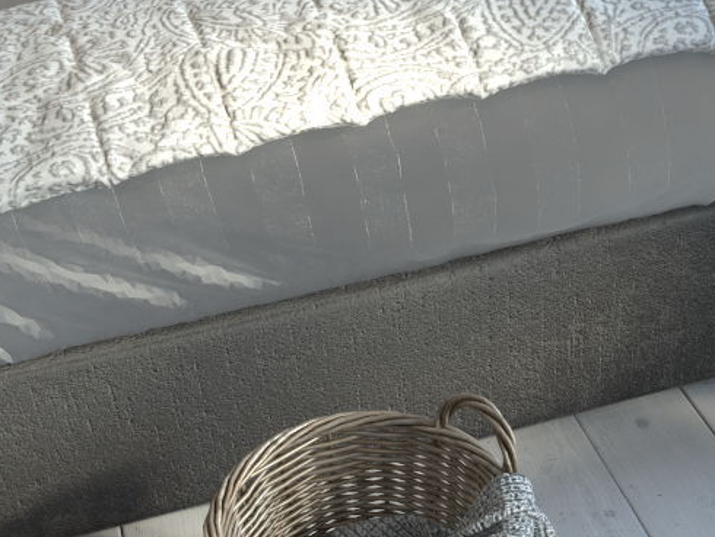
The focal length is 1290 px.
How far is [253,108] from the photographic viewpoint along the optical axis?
1.40 meters

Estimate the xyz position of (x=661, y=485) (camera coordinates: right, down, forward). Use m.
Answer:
(0.39, 0.28, 1.68)

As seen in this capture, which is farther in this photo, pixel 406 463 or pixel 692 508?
pixel 692 508

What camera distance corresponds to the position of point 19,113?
140cm

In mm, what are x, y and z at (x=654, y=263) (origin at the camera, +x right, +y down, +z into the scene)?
(368, -7, 1627)

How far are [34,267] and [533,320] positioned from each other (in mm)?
619

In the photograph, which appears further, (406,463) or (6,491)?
(6,491)

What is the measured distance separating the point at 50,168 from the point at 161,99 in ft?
0.48

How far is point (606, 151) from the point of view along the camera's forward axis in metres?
1.48

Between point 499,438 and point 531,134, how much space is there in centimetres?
36

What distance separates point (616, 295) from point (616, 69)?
0.30 metres

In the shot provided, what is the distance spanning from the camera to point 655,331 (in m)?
1.69

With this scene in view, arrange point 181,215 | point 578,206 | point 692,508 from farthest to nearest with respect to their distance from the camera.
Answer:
1. point 692,508
2. point 578,206
3. point 181,215

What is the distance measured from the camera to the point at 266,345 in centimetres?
153

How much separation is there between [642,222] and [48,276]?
715 mm

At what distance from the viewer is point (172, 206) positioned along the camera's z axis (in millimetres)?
1399

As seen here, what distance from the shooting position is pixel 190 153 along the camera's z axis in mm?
1383

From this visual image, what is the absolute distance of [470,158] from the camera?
1451 mm

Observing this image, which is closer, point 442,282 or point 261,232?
point 261,232

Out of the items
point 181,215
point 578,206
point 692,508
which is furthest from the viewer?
point 692,508

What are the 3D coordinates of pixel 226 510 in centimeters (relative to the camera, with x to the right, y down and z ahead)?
(-13, 24, 131)

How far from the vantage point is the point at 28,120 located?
4.58 ft

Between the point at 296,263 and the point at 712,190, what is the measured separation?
52cm
